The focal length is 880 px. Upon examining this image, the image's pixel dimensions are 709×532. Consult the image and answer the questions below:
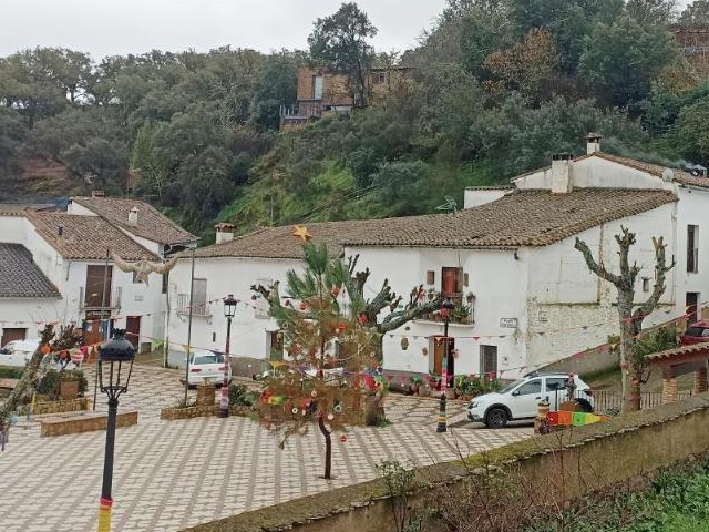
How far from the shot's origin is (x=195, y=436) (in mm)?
21321

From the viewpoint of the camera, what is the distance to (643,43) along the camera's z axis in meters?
43.6

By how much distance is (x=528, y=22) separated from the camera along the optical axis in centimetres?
4873

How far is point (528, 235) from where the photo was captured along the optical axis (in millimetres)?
25801

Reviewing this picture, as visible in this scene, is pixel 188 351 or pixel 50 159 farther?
pixel 50 159

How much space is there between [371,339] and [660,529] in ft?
28.5

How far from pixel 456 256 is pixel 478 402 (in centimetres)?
697

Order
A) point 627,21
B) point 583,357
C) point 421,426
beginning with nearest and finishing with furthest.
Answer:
1. point 421,426
2. point 583,357
3. point 627,21

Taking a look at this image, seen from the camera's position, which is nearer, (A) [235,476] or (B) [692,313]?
(A) [235,476]

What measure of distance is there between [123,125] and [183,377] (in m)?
38.7

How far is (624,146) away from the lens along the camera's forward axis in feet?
131

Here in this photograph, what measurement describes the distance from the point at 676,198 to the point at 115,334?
21.7m

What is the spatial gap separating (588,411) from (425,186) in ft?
80.7

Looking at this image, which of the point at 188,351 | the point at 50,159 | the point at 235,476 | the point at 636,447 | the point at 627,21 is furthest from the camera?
the point at 50,159

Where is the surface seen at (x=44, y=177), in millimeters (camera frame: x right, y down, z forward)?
(-22980, -6752, 69188)

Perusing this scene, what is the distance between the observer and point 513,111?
1704 inches

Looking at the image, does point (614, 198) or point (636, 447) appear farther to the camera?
point (614, 198)

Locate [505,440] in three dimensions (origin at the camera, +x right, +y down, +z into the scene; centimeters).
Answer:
(325, 373, 1880)

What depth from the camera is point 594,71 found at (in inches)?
1749

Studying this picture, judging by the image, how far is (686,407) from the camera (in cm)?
1245

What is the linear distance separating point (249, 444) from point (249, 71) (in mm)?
55995

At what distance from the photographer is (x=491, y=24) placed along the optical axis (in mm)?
49327

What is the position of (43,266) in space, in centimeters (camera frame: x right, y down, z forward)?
(-1362, -7, 4118)
